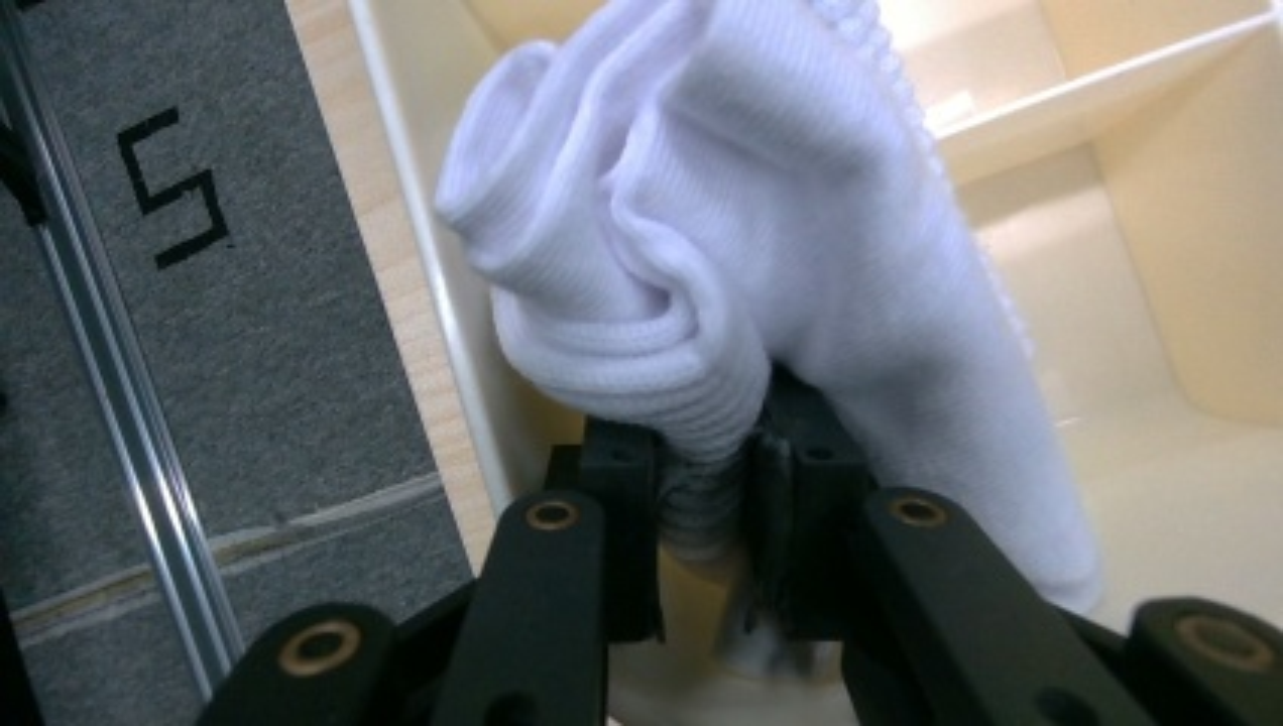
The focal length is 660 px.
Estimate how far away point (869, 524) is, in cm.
6.9
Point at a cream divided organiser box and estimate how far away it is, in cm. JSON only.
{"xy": [1102, 101], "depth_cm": 10.7}
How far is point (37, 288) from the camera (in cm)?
88.9
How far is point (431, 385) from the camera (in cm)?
16.0
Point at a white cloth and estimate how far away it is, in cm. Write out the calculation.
Position in the image: (697, 204)
Endpoints: (591, 413), (975, 249)
Size in pixels = √((975 − 591)² + (413 − 249)²) = 418 px
Actual size ≈ 5.1 cm
Depth = focal length × actual size ÷ size in pixels = 660 × 5.1 ÷ 418 = 8.1 cm
